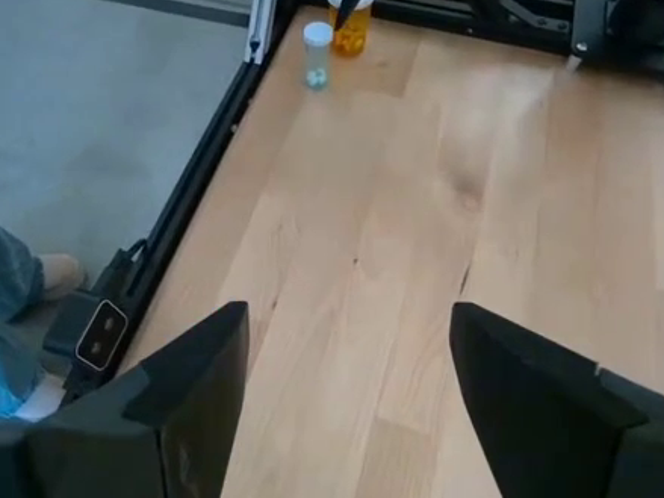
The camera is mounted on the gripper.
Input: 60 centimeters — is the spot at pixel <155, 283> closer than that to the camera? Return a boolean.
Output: True
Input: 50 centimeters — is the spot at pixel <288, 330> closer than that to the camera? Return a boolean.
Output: True
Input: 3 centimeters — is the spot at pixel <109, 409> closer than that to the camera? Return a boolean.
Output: False
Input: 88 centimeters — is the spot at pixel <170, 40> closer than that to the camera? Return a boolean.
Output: False
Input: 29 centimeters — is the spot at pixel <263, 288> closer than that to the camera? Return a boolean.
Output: False
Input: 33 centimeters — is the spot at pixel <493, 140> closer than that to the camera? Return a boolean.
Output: False
